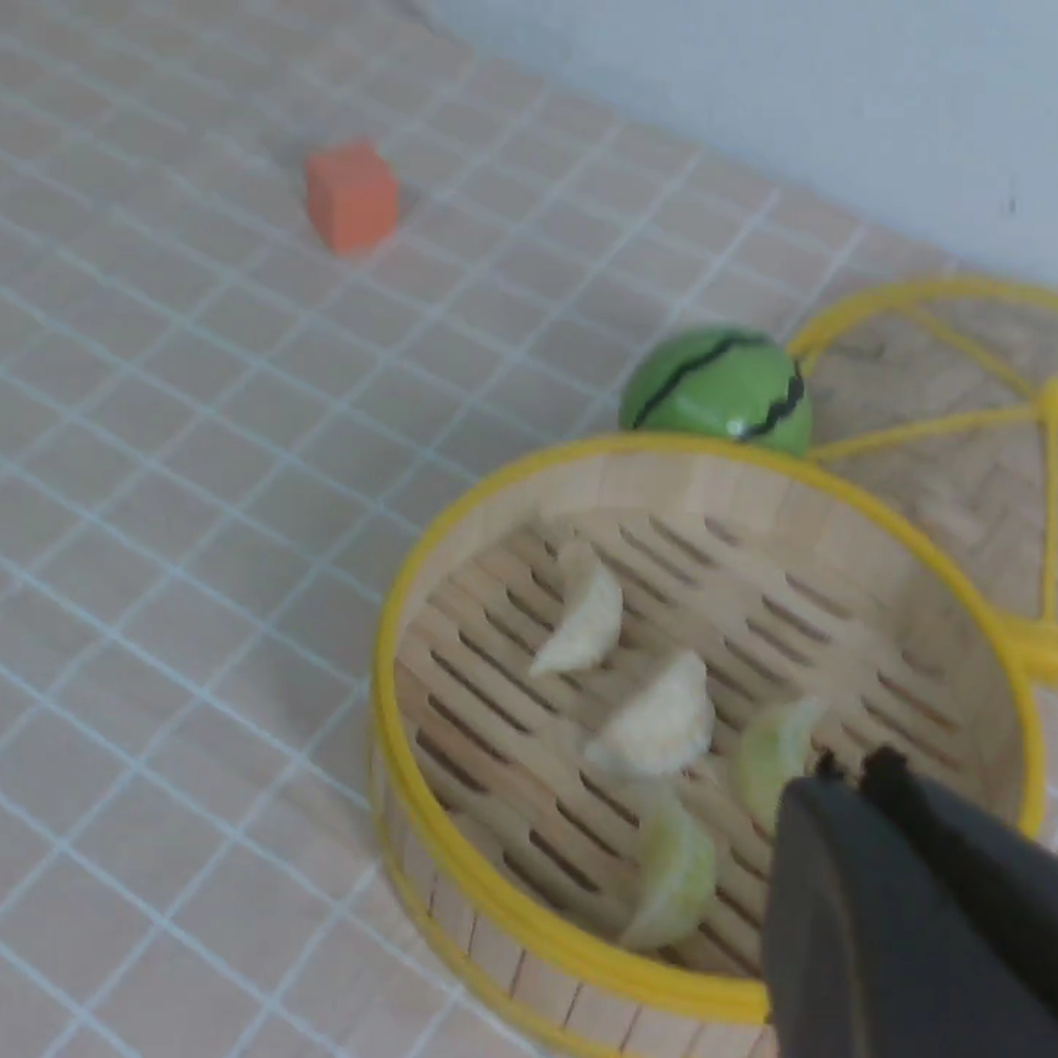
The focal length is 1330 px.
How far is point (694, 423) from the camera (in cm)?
52.2
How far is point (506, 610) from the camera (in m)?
0.51
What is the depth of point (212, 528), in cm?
57.8
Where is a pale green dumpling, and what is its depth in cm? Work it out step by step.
Location: (679, 850)
Opposite edges: (643, 869), (716, 886)
Apparent size = √((716 − 643)² + (886 − 869)²) = 75 px
Physical size ≈ 2.3 cm
Distance from the camera = focal length × physical size / apparent size = 1330 × 2.3 / 75 = 40.8 cm
